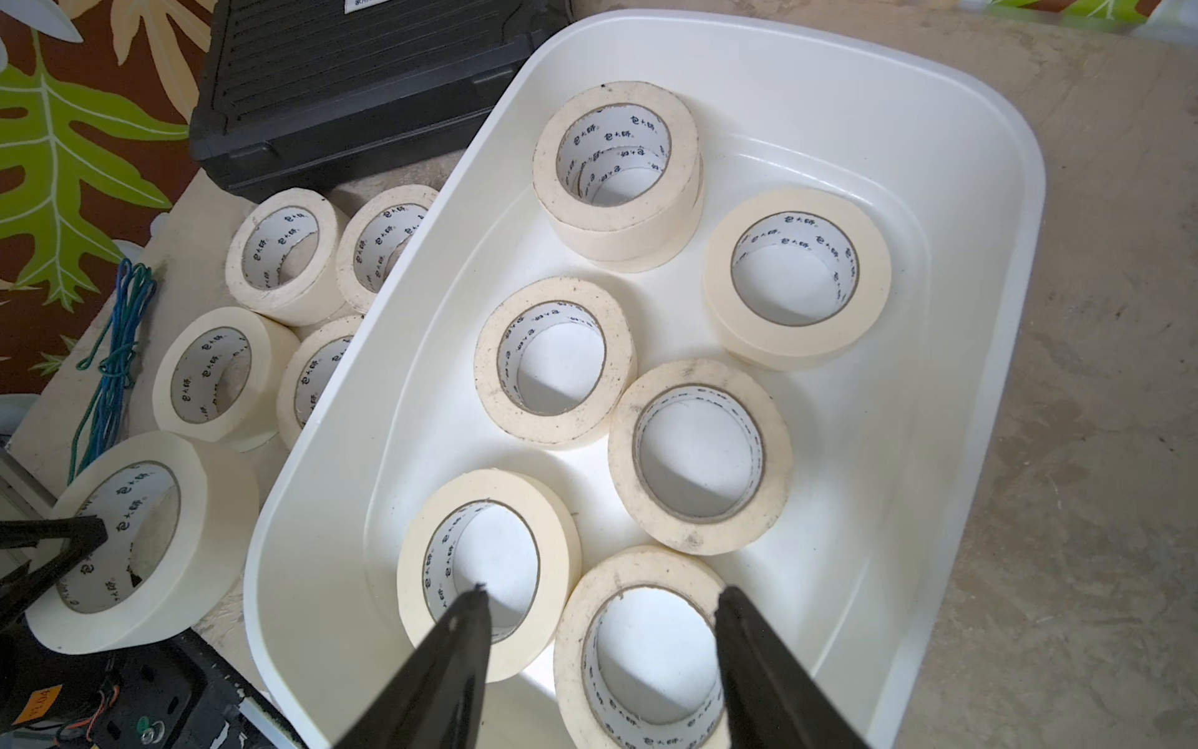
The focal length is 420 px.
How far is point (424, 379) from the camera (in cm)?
31.7
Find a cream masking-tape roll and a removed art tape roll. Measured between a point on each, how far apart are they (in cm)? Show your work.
Cream masking-tape roll: at (808, 227), depth ≈ 29.9 cm
Removed art tape roll: at (139, 503), depth ≈ 28.3 cm
Offset in the image plane ≈ 49.3 cm
Depth offset = 29.9 − 28.3 = 1.6 cm
Distance = √(offset in the image plane² + depth offset²) = √(49.3² + 1.6²) = 49.3 cm
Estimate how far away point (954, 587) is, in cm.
25.2
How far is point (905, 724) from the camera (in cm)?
24.0
